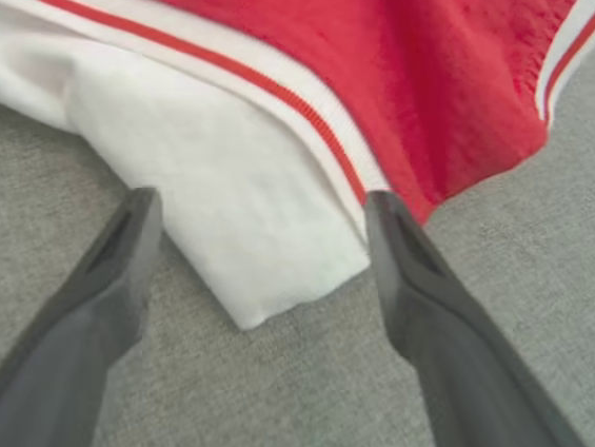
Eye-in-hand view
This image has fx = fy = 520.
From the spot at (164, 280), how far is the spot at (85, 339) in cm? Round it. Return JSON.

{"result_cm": 6}

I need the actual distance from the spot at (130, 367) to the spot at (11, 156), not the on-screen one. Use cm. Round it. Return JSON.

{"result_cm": 7}

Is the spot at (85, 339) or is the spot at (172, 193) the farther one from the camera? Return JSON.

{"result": "spot at (172, 193)"}

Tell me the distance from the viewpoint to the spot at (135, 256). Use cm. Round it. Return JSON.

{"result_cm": 9}

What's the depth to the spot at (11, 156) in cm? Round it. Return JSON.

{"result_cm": 14}

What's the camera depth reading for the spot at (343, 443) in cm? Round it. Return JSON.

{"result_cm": 13}

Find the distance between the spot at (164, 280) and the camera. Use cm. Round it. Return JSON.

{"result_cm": 13}

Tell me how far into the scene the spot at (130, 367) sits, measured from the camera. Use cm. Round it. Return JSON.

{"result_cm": 12}

